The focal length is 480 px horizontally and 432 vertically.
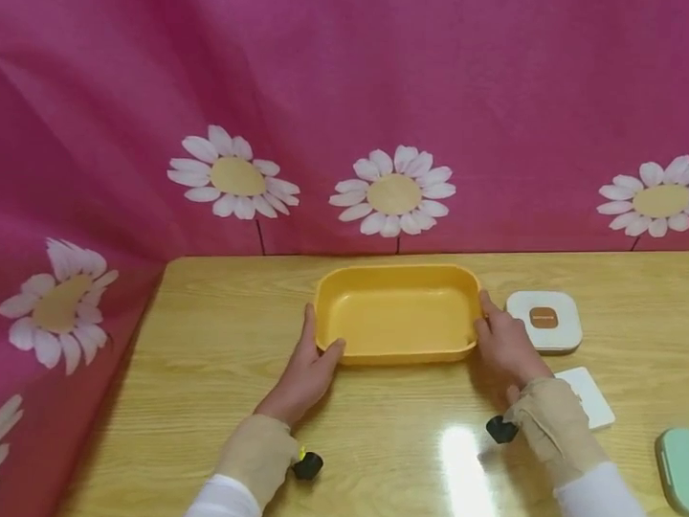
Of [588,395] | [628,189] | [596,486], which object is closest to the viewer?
[596,486]

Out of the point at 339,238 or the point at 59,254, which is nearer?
the point at 59,254

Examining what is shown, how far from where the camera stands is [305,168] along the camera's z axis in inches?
25.45

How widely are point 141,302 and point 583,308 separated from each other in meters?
0.688

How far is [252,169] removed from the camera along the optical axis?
2.261 feet

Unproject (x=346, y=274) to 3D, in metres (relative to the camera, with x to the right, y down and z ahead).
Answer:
(0.003, 0.026, 0.734)

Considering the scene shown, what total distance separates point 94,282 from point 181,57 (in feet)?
0.950

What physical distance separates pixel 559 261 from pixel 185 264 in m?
0.633

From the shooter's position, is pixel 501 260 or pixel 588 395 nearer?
pixel 588 395

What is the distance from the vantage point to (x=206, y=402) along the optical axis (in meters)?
0.688

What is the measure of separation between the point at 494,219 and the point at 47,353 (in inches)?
23.27

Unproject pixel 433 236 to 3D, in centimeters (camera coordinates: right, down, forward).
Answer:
(14.6, -4.1, 77.5)

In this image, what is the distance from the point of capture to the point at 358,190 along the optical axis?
698 millimetres

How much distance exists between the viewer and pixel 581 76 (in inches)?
20.65

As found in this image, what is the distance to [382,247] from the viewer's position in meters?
0.799

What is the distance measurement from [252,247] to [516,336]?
0.468 meters

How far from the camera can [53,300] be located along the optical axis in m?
0.545

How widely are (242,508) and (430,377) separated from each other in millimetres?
302

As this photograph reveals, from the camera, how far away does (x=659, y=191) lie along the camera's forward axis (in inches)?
24.97

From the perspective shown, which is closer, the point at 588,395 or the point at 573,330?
the point at 588,395

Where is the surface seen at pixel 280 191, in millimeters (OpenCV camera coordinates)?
(-88, -103, 691)

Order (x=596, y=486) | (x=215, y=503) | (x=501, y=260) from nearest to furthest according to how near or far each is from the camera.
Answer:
(x=596, y=486) → (x=215, y=503) → (x=501, y=260)

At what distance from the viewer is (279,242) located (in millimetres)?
824
